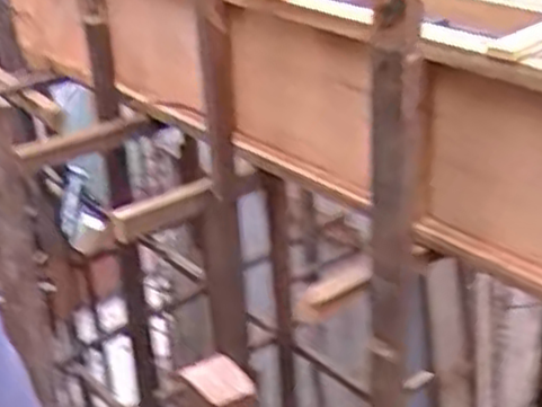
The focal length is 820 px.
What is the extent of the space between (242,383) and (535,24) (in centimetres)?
110.0

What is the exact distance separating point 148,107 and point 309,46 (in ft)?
2.169

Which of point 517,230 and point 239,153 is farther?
point 239,153

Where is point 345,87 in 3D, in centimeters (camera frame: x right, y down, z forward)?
(15.3, -23.8, 170.4)

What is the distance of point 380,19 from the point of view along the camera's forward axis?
4.144 ft

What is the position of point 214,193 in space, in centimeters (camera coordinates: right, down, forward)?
(-12.7, -2.2, 184.9)

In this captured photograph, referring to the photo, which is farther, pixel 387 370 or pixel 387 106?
pixel 387 370

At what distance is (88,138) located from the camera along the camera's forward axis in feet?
7.779

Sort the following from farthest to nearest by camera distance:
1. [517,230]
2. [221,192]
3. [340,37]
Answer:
[221,192]
[340,37]
[517,230]

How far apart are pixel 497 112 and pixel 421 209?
0.901ft

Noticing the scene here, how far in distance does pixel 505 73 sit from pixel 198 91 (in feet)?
3.034

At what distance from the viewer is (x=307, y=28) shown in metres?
1.768

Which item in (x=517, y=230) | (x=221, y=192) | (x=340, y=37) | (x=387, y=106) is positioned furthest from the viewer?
(x=221, y=192)

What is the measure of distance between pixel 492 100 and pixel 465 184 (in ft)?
0.702

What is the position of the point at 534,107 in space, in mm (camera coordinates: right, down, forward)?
(419, -152, 1316)

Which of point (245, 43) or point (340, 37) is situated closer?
point (340, 37)

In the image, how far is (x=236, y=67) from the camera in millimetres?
1936

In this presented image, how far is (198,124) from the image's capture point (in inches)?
81.50

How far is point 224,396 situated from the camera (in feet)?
2.225

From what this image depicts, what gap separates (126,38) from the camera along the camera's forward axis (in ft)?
7.685

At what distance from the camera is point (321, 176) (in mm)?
1824

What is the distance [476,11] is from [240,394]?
1.177 metres

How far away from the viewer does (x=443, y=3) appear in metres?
1.699
